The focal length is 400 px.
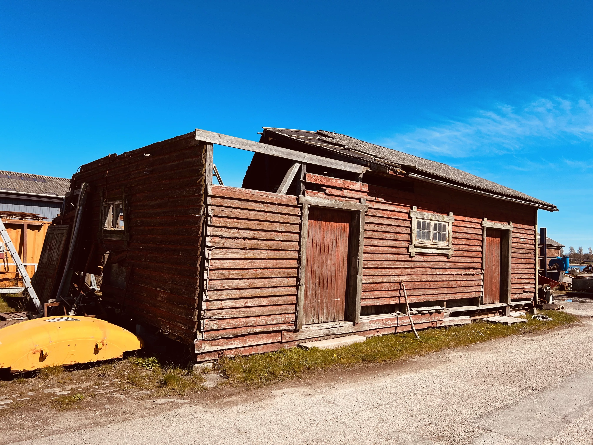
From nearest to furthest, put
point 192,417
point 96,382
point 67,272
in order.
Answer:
1. point 192,417
2. point 96,382
3. point 67,272

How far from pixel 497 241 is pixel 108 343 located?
11532mm

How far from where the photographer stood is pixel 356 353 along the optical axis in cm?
746

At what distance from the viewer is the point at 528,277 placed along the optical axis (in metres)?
14.0

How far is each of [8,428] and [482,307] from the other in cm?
1156

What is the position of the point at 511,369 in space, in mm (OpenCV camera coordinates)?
(3792, 2587, 7137)

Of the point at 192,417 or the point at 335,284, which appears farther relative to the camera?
the point at 335,284

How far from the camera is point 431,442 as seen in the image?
4141mm

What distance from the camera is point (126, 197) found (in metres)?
8.84

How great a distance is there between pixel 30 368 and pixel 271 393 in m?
3.49

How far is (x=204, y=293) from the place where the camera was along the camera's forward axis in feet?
20.7

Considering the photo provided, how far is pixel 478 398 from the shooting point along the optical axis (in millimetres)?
5551

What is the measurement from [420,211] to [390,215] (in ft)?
3.92

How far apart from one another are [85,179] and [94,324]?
568cm

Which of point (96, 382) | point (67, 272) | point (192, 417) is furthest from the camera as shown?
point (67, 272)

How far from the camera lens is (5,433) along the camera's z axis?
4125mm

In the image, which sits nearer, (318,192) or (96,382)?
(96,382)

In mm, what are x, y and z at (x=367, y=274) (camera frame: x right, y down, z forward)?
(1568, 1144, 8969)

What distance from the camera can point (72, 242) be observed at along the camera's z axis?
9.94 metres

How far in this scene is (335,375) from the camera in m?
6.37

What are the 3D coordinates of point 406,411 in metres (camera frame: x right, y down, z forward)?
(1.36, 2.33, 4.97)

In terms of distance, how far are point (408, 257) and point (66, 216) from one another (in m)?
9.23
